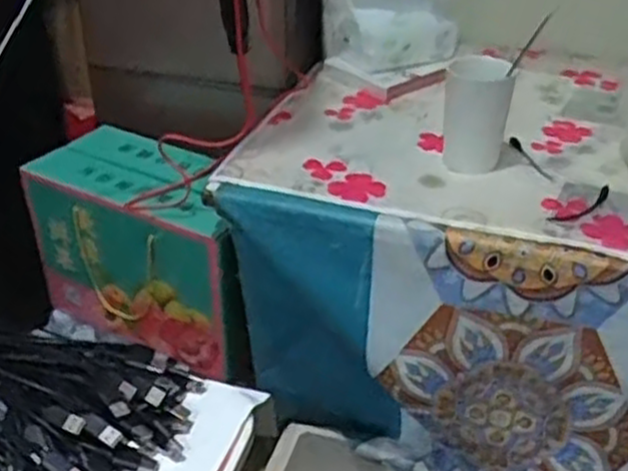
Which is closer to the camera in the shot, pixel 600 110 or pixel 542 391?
pixel 542 391

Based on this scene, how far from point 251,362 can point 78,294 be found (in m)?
0.28

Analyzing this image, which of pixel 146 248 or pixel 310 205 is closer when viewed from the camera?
pixel 310 205

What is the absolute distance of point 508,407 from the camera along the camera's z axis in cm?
88.1

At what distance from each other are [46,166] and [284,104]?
0.33 m

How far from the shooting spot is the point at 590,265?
774 millimetres

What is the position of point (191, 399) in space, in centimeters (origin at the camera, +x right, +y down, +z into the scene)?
(-9.7, 13.0, 62.2)

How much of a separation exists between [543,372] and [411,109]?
1.336 feet

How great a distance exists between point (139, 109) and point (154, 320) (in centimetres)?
35.3

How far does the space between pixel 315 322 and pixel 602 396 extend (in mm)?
351

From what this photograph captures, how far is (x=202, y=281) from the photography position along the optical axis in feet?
3.19

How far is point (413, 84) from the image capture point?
109.6 centimetres

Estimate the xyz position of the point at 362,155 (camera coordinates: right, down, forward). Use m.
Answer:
(0.057, -0.094, 0.921)

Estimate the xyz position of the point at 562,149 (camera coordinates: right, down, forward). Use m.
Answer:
(0.312, -0.108, 0.968)

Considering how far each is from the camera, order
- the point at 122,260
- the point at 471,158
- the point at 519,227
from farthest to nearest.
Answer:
the point at 122,260 > the point at 471,158 > the point at 519,227

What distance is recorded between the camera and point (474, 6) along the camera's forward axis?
1.25 meters

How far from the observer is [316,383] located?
1.04m

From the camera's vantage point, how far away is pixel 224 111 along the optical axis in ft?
3.84

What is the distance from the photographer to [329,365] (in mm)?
1023

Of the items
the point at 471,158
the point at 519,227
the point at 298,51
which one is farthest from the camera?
the point at 298,51

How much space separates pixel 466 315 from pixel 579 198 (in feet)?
0.60

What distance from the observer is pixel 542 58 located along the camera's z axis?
1.20 m

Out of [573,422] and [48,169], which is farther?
[48,169]
